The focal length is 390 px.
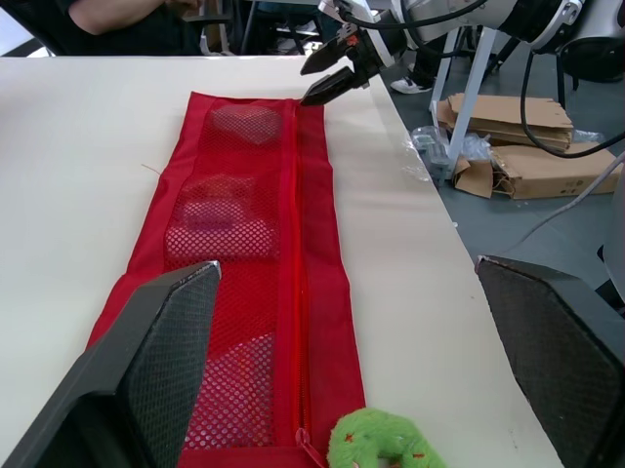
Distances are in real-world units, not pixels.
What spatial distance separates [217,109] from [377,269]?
282 millimetres

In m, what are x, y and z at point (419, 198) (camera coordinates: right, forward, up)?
(0.106, 0.385, 0.040)

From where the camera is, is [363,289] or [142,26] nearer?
[363,289]

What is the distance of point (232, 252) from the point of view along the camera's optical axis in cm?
30.7

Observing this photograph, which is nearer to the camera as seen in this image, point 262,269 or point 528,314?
point 528,314

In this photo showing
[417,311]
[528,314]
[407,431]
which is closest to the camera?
[528,314]

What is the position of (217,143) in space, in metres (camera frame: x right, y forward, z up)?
(-0.106, 0.415, 0.103)

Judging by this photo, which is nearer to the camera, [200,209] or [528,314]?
[528,314]

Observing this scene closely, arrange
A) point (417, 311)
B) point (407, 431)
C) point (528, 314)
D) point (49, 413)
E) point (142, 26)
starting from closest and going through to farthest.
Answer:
1. point (49, 413)
2. point (528, 314)
3. point (407, 431)
4. point (417, 311)
5. point (142, 26)

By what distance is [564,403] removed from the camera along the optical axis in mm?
68

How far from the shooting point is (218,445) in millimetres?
211

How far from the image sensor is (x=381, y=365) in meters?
0.258

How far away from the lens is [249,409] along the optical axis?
8.83 inches

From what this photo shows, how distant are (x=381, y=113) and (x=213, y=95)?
0.233 m

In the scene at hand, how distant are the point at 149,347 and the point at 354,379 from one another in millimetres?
205

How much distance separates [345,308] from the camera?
28.4cm

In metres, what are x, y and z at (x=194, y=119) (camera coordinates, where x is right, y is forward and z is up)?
(-0.142, 0.449, 0.140)

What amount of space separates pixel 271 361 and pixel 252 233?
0.375 ft

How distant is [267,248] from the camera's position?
311mm

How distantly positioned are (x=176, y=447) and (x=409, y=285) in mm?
259

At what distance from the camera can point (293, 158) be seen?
1.282 feet

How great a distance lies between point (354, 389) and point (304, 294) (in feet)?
0.252

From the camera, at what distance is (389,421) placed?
0.210 meters
